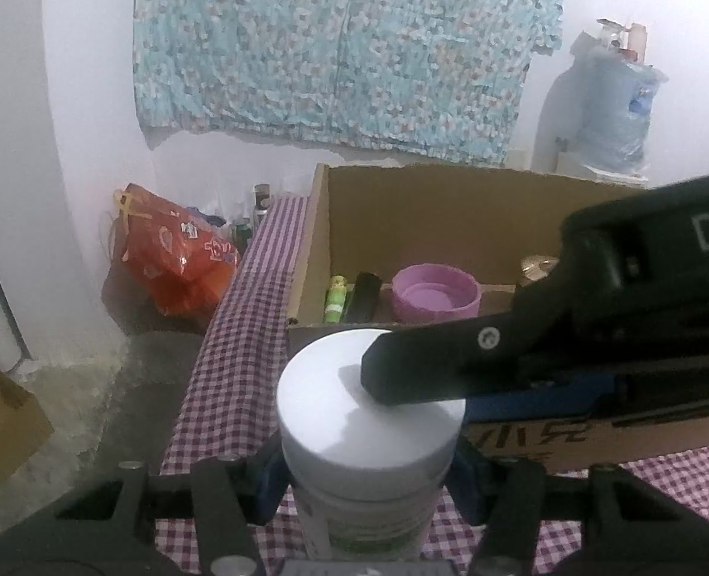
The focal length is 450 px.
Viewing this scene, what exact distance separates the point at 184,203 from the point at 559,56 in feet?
4.742

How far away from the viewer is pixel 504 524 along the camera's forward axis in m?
0.068

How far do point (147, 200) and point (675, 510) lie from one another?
1.186 meters

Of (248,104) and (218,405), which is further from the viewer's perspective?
(248,104)

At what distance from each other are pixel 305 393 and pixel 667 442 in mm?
265

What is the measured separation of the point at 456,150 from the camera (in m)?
1.482

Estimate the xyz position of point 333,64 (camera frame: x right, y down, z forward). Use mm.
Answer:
(-70, -722, 1306)

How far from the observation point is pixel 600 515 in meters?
0.066

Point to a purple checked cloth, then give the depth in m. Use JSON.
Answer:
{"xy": [237, 332], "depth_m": 0.352}

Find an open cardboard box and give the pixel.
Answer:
(315, 224)

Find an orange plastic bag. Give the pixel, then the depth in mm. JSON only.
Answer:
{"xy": [177, 260], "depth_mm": 965}

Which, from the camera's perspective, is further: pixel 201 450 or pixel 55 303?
pixel 55 303

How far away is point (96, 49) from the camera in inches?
36.96

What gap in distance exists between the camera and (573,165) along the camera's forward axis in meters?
1.416

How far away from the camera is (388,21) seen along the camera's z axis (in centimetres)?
123.9

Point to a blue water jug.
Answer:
(615,110)

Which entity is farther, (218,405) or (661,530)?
(218,405)

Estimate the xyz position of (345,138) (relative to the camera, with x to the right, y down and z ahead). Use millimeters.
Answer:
(-32, -506, 1445)

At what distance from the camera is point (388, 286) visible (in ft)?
1.358

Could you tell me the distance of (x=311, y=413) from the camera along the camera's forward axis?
11.2cm

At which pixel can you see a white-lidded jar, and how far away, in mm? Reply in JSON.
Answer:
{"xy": [369, 440], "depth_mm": 104}

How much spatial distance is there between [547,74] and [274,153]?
39.59 inches
